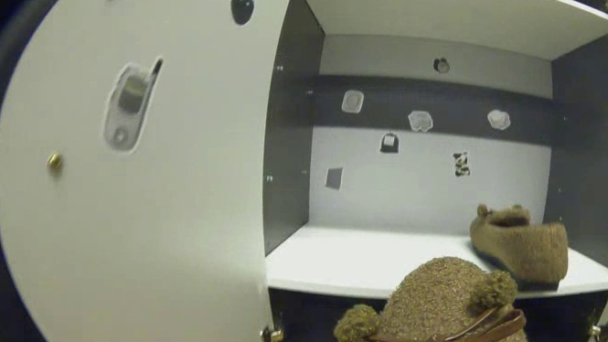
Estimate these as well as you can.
Input: From the camera, how far is the surface at (529,112)? Roughly is fine.
Output: About 48 centimetres.
Input: Based on this photo, what's the distance between the surface at (529,112) and the surface at (473,37)? Roughly is fine.
Output: About 22 centimetres.
Input: between the surface at (602,199) and the surface at (492,146) which is further from camera
Output: The surface at (492,146).
Input: How far away does the surface at (473,37) sit from the point where this was shot? Roughly is fine.
Output: About 47 centimetres.
Input: If I'm looking through this camera, how far away is the surface at (406,224)? Roughly is fine.
Output: About 57 centimetres.
Input: What's the distance from my viewpoint to the surface at (508,120)? Roughly is fine.
Output: About 49 centimetres.
Input: Say the depth of the surface at (551,165). Roughly is fine.
Output: About 45 centimetres.
